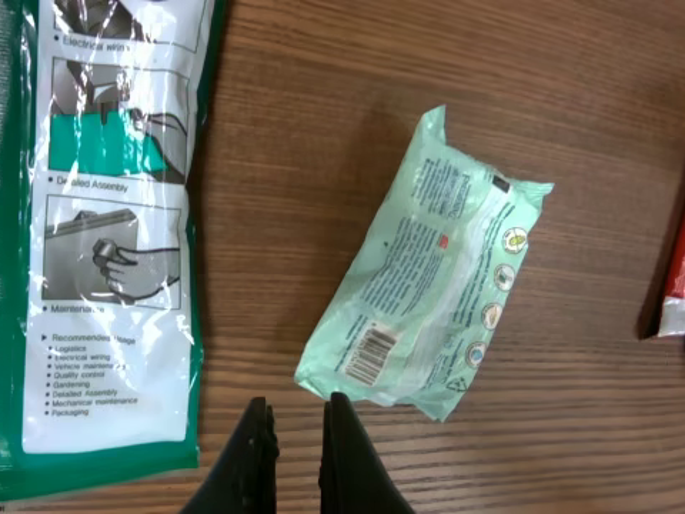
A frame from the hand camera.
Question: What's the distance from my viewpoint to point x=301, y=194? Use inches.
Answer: 7.9 in or so.

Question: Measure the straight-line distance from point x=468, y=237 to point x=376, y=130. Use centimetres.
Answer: It comes to 6.2 cm.

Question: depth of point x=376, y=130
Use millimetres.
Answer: 209 mm, roughly.

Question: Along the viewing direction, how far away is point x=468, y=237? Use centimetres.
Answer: Approximately 20.8 cm.

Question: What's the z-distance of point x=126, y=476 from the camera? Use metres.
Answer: Roughly 0.175 m.

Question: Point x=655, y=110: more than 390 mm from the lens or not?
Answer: no

